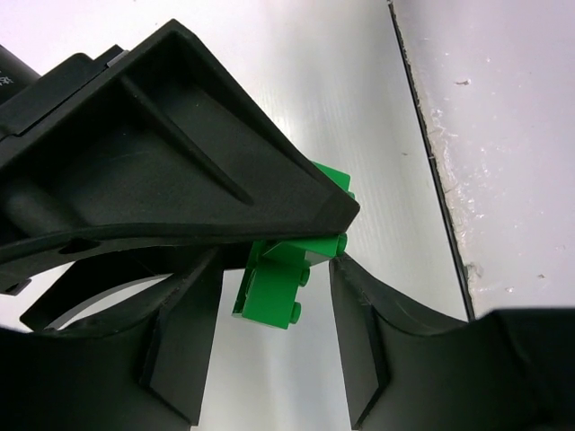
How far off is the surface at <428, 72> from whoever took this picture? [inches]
I'd estimate 12.7 inches.

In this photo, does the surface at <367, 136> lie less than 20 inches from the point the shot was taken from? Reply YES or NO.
YES

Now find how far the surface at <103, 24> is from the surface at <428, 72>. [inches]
Estimated: 13.4 inches.

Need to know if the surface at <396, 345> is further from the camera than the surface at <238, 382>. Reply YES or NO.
NO

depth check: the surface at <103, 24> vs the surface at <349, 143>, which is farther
The surface at <103, 24>, by depth.

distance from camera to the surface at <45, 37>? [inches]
14.9 inches from the camera.

